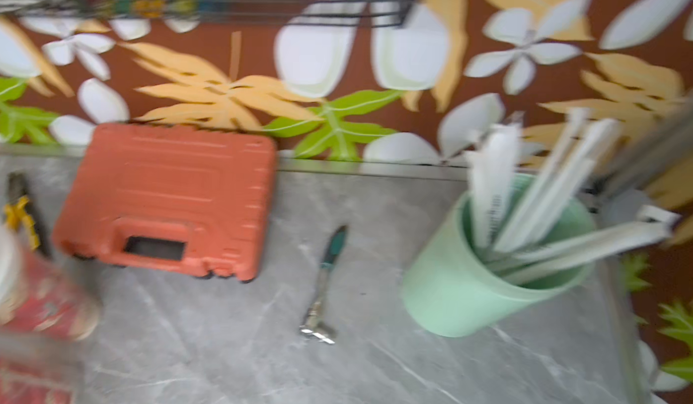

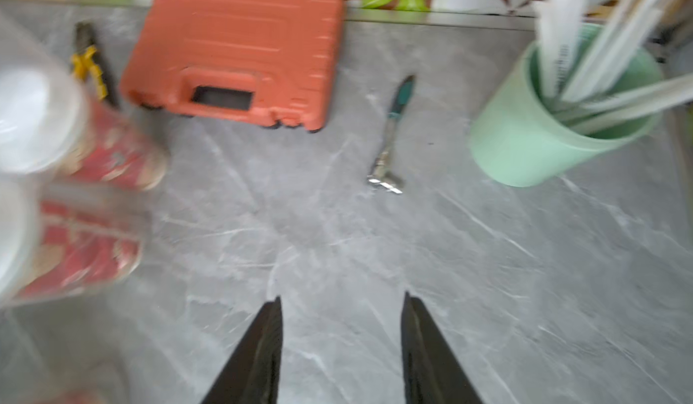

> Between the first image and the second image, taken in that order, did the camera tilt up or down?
down
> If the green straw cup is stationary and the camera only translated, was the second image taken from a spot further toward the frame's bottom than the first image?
yes
